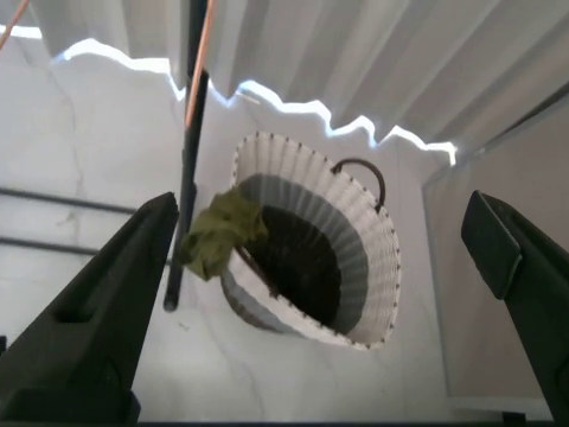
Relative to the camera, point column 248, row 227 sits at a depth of 71.9 centimetres.
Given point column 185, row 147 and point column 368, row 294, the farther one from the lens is point column 368, row 294.
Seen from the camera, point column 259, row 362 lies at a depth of 112.5 centimetres.
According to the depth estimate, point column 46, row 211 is 111.8 centimetres from the camera.
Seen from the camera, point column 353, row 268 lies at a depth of 103.2 centimetres.
